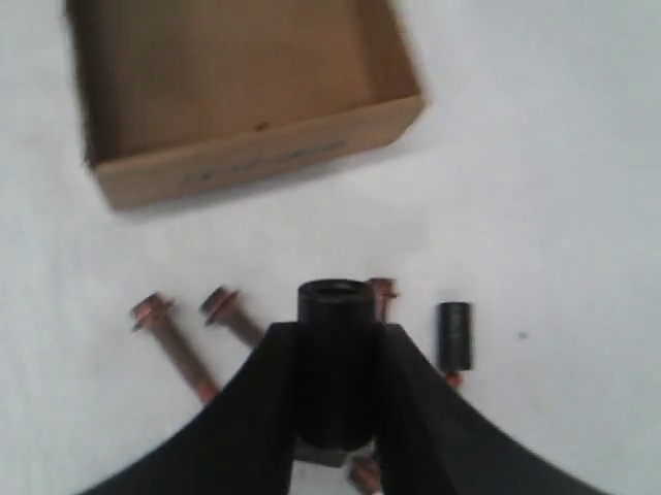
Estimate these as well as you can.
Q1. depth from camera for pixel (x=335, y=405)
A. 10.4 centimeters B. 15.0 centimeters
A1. A.

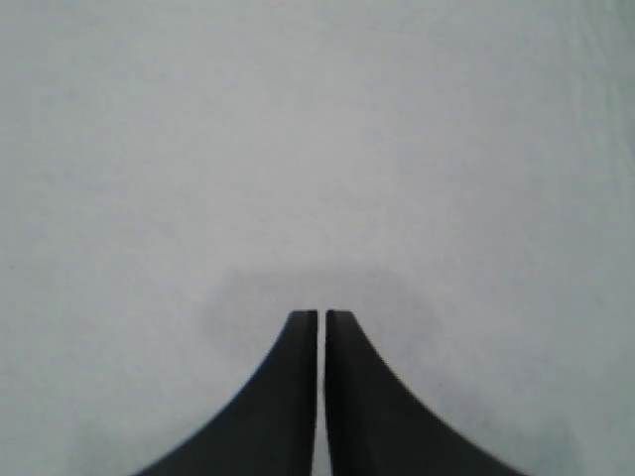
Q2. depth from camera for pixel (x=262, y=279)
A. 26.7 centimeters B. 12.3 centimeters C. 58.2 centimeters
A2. A.

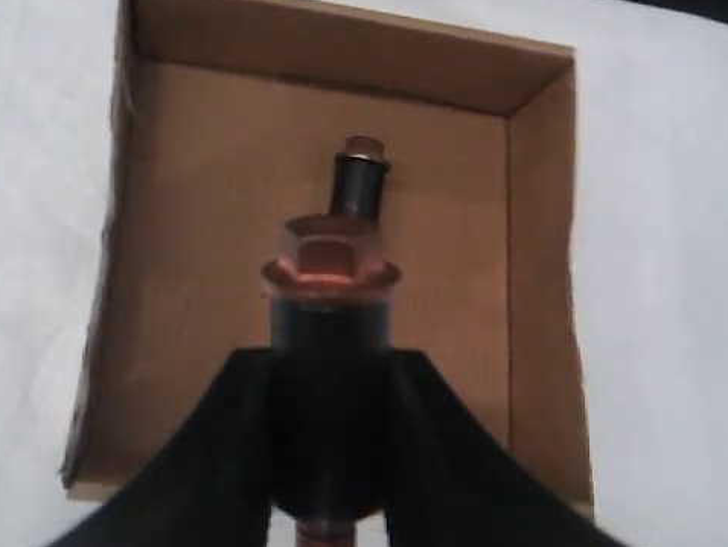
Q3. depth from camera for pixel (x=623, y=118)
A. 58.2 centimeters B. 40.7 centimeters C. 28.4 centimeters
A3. B.

